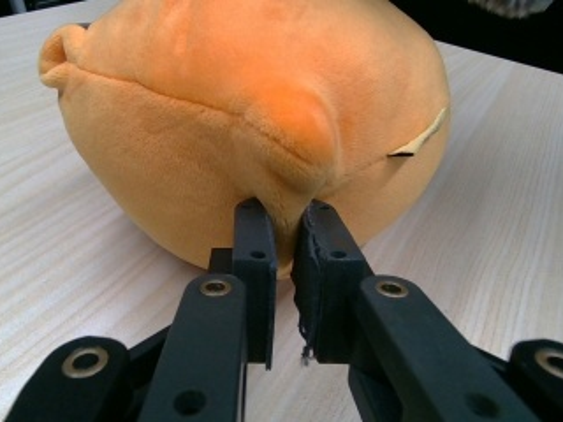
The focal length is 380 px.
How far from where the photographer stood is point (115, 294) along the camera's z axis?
0.142 m

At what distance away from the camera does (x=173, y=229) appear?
0.115 metres

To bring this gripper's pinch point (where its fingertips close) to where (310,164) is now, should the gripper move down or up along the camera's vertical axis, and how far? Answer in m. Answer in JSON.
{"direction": "up", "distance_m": 0.018}

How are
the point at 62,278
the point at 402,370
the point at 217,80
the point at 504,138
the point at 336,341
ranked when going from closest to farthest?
the point at 402,370
the point at 336,341
the point at 217,80
the point at 62,278
the point at 504,138

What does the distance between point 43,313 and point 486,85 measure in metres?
0.363

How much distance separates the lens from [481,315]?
15.8cm

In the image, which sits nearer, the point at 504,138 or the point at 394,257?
the point at 394,257

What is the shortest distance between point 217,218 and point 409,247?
0.359 feet

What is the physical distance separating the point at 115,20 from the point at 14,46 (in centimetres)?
28.1

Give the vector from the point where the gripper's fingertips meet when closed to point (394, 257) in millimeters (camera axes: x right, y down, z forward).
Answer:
(50, 13, 62)

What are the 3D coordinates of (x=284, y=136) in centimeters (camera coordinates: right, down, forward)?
(0.0, -1.7, 8.6)

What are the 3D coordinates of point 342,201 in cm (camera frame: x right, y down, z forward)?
(1.6, -0.3, 10.4)

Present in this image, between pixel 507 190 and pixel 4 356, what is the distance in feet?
0.823

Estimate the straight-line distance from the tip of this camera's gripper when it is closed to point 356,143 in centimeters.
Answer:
3.4

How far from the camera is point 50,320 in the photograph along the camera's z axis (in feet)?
0.429

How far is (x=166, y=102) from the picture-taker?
0.340 feet

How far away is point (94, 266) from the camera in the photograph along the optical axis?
0.150 metres

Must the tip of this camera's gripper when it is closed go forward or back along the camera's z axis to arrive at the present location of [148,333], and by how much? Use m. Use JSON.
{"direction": "forward", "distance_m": 0.019}

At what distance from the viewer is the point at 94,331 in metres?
0.130

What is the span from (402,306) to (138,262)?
0.392 ft

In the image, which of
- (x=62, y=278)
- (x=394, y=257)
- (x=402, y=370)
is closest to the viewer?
(x=402, y=370)

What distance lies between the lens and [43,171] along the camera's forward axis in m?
0.188

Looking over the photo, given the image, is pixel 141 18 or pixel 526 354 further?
pixel 141 18

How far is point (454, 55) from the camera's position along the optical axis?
1.277 ft

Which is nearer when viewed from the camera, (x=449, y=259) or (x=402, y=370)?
(x=402, y=370)

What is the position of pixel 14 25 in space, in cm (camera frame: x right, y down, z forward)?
(-25.0, -17.4, 33.6)

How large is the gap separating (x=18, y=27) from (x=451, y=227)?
396mm
